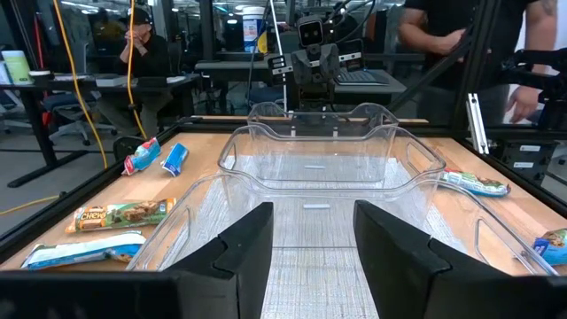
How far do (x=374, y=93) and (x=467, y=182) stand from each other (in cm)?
62.8

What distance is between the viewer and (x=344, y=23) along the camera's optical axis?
562 mm

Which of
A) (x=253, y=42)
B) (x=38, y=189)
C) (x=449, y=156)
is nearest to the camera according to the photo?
(x=449, y=156)

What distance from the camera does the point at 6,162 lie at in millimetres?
2892

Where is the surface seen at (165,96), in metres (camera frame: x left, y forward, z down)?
(0.920, 2.170, -0.504)

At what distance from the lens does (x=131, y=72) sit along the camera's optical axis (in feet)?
6.97

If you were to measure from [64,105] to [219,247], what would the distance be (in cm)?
411.6

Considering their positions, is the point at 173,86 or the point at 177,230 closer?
the point at 177,230

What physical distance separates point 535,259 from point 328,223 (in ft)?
0.79

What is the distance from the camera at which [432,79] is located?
681 millimetres

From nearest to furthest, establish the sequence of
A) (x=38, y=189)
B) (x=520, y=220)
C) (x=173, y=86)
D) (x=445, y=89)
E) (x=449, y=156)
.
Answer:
(x=520, y=220)
(x=449, y=156)
(x=445, y=89)
(x=173, y=86)
(x=38, y=189)

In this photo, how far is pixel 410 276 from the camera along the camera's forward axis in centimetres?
6.5

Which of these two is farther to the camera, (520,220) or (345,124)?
(345,124)

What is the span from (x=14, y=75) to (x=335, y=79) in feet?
8.50

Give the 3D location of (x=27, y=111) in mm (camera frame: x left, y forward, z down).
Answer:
(2304, 2519, -456)

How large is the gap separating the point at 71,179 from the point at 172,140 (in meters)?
2.49

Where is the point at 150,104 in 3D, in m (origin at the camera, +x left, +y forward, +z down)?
(1.032, 2.163, -0.443)

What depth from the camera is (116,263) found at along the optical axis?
33.0 cm

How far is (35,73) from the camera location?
2080 mm

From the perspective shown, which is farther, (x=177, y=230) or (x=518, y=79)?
(x=518, y=79)

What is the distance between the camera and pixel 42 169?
2.69 meters

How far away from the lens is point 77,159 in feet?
9.95

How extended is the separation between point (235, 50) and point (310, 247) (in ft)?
3.67
